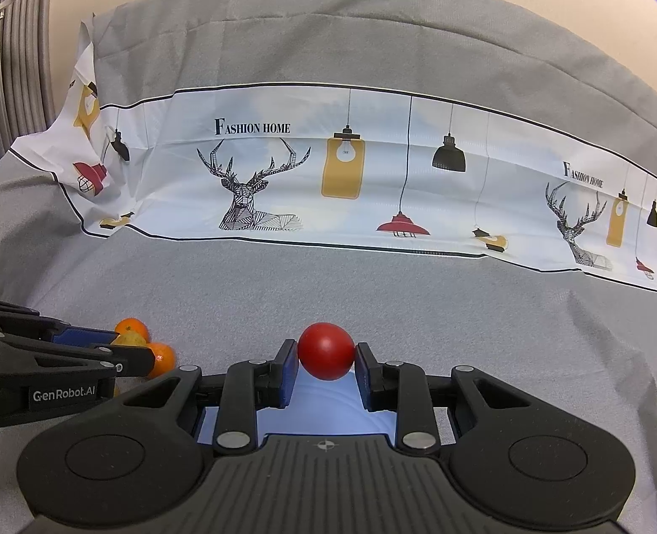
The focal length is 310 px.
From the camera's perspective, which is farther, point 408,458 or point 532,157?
point 532,157

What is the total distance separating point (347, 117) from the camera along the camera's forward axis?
46.8cm

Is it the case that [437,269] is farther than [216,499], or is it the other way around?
[437,269]

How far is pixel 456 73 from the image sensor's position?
0.416 meters

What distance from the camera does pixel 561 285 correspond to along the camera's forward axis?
0.380 metres

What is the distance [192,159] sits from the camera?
497mm

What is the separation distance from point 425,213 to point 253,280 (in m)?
0.300

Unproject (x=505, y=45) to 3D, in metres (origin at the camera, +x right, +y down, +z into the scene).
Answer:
(0.305, -0.385, 0.378)

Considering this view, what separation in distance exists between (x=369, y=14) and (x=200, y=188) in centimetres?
41.2

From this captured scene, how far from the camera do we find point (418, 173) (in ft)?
1.577

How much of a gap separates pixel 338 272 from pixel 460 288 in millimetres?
158

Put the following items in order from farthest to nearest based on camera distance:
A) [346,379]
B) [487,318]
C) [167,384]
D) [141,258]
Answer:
1. [141,258]
2. [487,318]
3. [346,379]
4. [167,384]

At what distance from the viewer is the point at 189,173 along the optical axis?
507 millimetres

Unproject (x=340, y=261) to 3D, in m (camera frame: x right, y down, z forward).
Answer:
(0.016, -0.007, 0.405)

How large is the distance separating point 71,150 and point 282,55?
375mm

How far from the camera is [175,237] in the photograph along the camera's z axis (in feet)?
1.401

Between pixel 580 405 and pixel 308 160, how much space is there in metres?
0.518

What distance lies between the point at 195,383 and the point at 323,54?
0.503 meters

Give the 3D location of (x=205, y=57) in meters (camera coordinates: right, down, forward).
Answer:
(-0.205, -0.352, 0.414)

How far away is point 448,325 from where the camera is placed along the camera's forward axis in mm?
329

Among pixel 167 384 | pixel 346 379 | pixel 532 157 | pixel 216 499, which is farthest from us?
pixel 532 157

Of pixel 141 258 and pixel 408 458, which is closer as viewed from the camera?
pixel 408 458

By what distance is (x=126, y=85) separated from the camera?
0.430m
